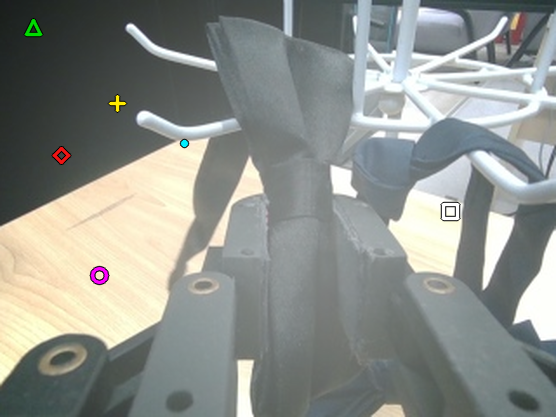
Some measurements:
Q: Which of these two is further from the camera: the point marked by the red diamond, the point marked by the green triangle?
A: point marked by the red diamond
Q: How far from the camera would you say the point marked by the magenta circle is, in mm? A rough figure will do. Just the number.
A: 349
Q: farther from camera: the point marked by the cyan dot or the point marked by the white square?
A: point marked by the cyan dot
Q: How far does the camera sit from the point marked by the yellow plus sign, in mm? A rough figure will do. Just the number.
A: 1144
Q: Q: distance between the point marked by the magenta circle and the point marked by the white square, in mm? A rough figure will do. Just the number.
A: 368
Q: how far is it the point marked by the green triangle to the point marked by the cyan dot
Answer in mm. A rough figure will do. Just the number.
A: 644
